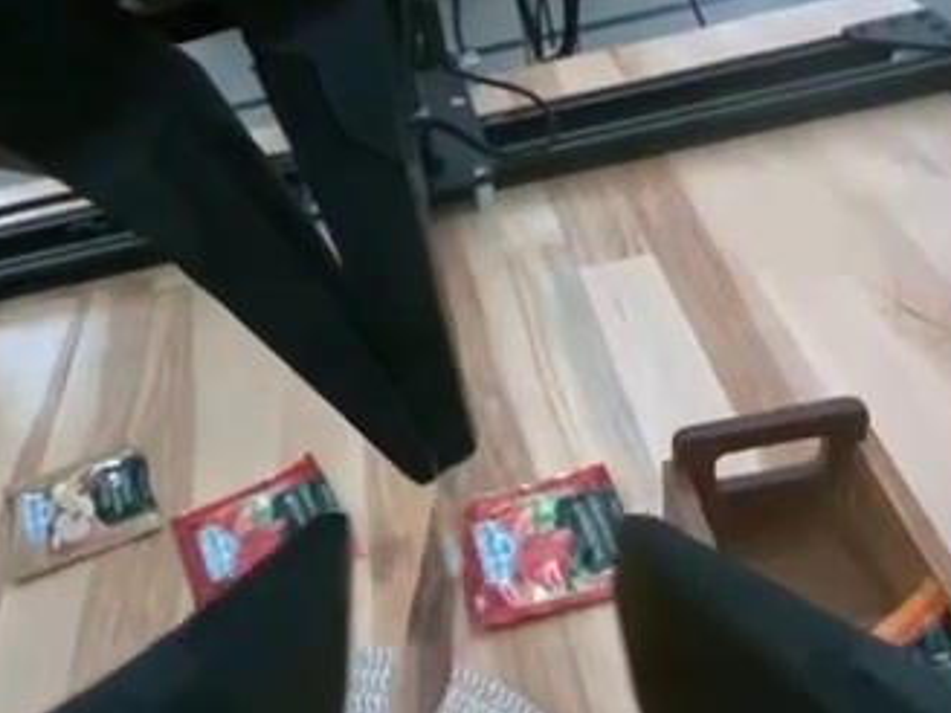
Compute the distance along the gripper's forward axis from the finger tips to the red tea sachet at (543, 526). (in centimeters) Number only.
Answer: 25.8
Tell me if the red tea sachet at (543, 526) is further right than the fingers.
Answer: Yes
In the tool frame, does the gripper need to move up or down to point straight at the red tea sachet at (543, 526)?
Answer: down
